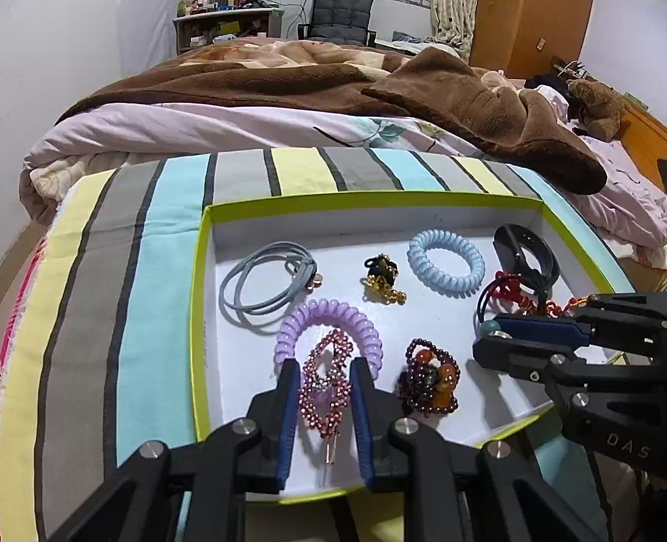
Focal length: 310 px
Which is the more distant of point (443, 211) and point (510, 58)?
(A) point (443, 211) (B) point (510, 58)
(B)
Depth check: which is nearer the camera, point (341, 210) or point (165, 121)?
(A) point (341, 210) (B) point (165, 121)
(A)
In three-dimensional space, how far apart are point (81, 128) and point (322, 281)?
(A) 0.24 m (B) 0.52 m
(B)
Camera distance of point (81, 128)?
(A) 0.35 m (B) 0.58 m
(A)
